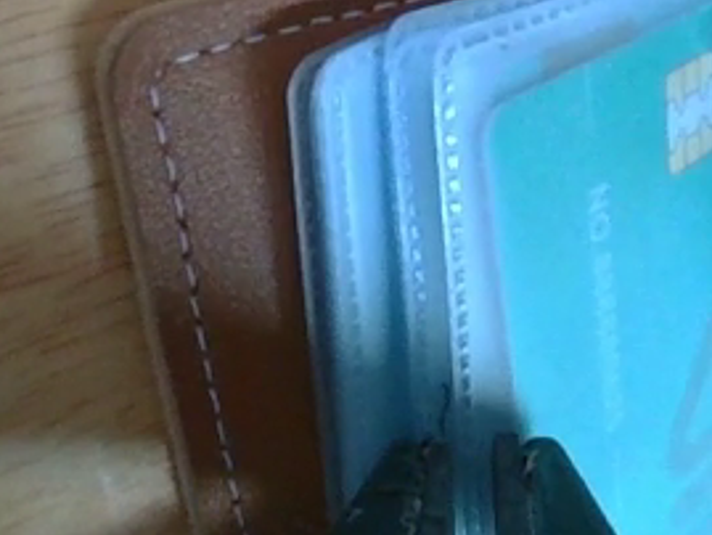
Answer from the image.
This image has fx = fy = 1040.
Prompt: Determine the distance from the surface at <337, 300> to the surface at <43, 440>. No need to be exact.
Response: 1 in

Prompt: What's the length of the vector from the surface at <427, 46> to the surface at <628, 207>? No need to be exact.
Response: 1 in

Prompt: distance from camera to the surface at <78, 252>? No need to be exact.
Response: 3 in

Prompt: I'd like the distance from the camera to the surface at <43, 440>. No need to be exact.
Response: 3 in

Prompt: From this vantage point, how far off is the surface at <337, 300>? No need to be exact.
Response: 3 in

